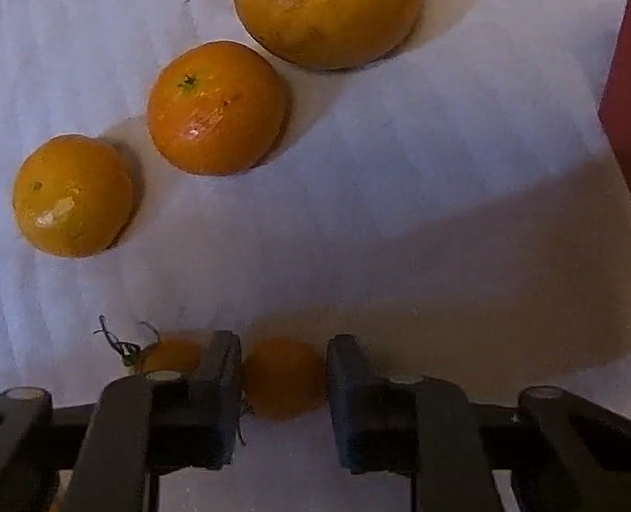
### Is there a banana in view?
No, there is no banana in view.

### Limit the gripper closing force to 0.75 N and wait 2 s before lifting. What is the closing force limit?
0.75 N.

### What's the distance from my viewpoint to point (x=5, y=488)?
0.07 m.

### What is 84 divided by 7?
84 divided by 7 is 12.

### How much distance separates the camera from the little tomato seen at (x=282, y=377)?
0.16 m.

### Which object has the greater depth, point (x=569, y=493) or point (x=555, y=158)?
Point (x=555, y=158).

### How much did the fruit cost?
Can't tell from a photo.

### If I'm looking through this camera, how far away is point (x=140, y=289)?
0.19 m.

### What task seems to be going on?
Picking up small orange produce.

